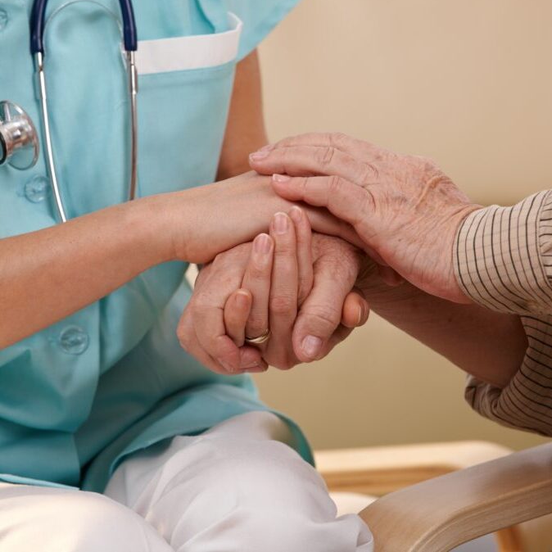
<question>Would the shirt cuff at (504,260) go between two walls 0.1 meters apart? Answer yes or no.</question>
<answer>Yes.</answer>
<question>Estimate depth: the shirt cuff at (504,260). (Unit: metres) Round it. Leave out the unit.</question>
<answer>1.2</answer>
